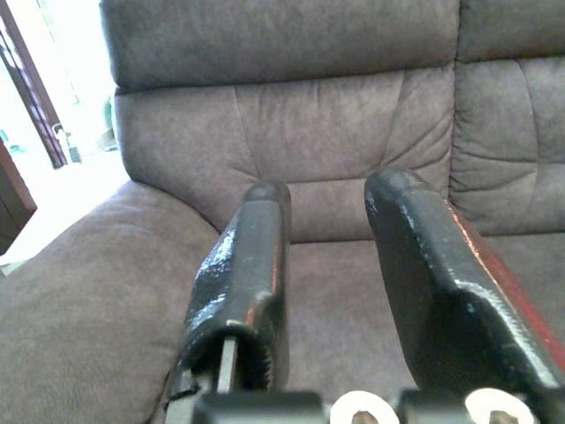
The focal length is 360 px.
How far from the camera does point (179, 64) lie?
67.1 cm

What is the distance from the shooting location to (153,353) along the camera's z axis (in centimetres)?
45.8

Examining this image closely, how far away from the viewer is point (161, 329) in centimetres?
48.9

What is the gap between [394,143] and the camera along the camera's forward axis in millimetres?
668

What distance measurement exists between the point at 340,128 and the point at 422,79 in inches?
6.95

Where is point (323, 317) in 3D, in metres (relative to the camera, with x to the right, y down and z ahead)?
(0.060, 0.162, 0.513)

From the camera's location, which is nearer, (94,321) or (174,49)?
(94,321)

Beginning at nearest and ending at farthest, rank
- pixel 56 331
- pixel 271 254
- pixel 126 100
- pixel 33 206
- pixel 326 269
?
pixel 271 254 < pixel 56 331 < pixel 326 269 < pixel 126 100 < pixel 33 206

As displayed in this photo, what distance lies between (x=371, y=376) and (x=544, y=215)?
47.7 cm

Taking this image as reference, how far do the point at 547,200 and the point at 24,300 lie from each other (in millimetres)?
840

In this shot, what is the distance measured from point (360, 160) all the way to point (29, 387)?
57.5 cm

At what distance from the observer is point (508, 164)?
2.160 feet

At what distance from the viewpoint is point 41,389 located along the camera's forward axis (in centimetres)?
36.0

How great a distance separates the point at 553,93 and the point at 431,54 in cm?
22.1

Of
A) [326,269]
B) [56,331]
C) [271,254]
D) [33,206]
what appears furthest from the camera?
[33,206]

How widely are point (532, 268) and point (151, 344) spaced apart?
602 mm

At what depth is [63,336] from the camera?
0.407m

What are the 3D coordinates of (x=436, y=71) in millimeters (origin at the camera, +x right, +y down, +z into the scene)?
(287, -247, 661)

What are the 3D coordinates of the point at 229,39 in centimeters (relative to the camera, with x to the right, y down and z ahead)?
(-9.4, -29.6, 63.9)

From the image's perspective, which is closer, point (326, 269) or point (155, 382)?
point (155, 382)

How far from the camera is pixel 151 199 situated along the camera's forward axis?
70.0 cm

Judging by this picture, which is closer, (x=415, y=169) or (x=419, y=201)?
(x=419, y=201)

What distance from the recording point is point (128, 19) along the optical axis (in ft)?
2.156
